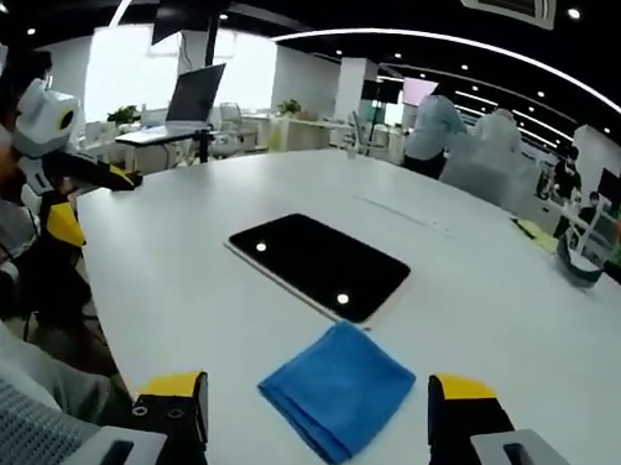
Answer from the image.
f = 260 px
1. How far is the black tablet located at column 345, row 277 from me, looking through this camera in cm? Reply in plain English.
It's 32.9 centimeters away.
